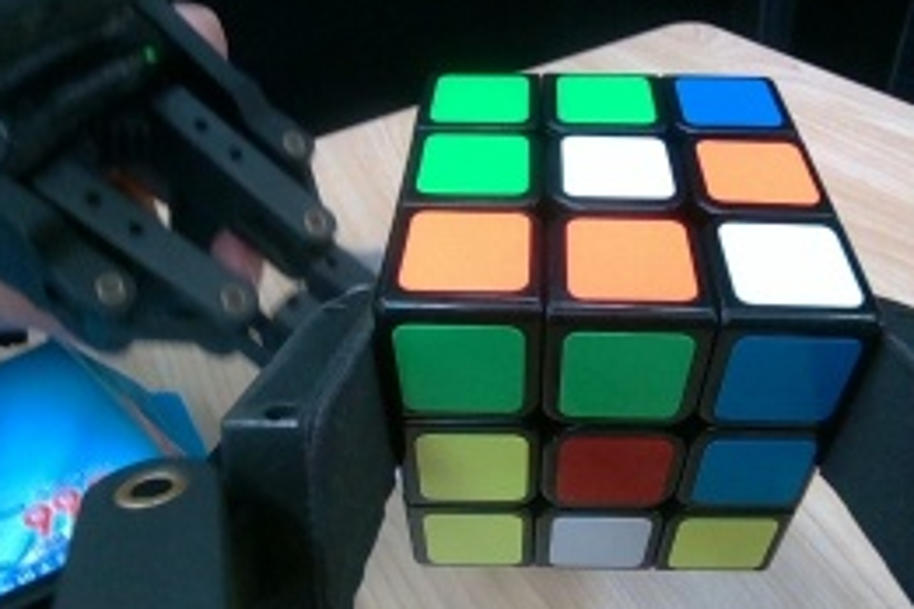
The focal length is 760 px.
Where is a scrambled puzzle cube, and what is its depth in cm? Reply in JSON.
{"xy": [625, 306], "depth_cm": 7.2}
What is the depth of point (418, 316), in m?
0.073
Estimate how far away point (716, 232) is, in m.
0.080
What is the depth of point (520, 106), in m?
0.096
